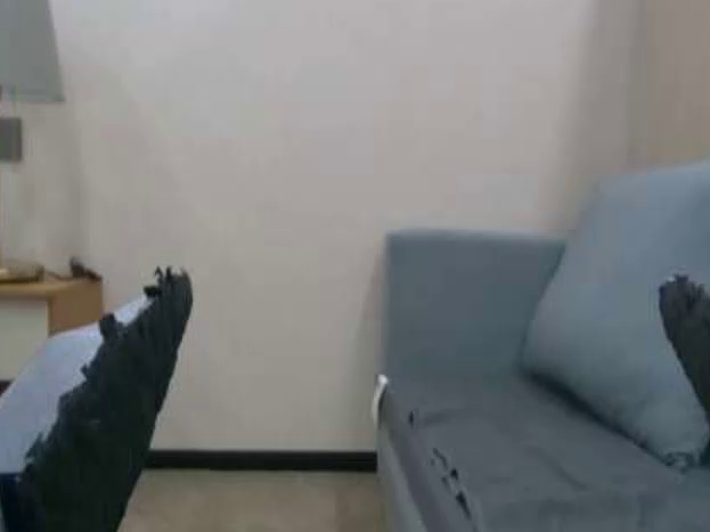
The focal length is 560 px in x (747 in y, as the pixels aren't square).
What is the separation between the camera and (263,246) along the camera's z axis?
1671mm

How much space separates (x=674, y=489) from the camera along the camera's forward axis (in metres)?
0.815

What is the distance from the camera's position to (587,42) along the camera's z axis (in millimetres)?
1719

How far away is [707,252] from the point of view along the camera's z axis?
3.242 feet

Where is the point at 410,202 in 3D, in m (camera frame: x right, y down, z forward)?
(0.171, -0.146, 1.700)

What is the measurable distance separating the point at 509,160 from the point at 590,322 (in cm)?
62.5

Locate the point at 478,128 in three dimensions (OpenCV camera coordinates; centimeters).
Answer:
(37.9, -31.8, 170.5)

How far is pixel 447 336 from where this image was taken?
1541mm

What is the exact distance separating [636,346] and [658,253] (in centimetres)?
16.1

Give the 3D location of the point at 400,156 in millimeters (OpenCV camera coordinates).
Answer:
(139, -249, 1691)

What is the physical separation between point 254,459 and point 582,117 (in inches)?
51.17

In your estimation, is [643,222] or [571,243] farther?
[571,243]

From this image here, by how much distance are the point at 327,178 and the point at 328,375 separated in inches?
17.78

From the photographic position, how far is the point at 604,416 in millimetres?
1082

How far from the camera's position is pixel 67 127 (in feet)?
5.281

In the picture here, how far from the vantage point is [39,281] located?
4.607ft

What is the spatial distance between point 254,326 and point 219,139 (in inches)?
16.80

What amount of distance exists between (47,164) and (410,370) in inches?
44.15

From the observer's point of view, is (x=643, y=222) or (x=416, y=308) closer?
(x=643, y=222)

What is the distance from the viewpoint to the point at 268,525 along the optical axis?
4.573ft
